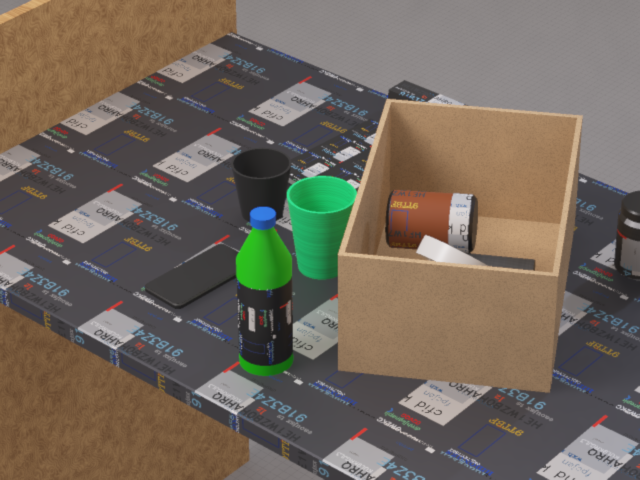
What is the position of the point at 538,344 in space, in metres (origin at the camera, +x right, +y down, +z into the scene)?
(0.260, 0.124, 2.492)

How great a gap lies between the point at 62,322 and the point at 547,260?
640 millimetres

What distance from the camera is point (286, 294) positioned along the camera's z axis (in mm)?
2508

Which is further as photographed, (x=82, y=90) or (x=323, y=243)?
(x=82, y=90)

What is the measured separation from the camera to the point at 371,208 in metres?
2.683

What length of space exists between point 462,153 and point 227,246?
33.8cm

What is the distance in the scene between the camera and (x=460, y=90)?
194.77 inches

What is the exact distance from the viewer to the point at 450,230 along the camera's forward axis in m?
2.616

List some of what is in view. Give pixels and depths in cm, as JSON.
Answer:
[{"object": "bottle", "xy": [264, 298], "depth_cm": 249.5}]

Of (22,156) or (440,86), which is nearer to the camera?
(22,156)

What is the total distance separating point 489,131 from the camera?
2.777 meters

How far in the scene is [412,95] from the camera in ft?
10.009

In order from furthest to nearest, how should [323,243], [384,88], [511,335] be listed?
[384,88] → [323,243] → [511,335]

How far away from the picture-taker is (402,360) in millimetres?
2541

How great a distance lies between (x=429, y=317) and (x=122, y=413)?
1075 millimetres

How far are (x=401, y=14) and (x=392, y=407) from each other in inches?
113.29

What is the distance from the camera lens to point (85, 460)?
134.68 inches

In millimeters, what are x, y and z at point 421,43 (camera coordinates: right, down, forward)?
(250, -483, 5145)
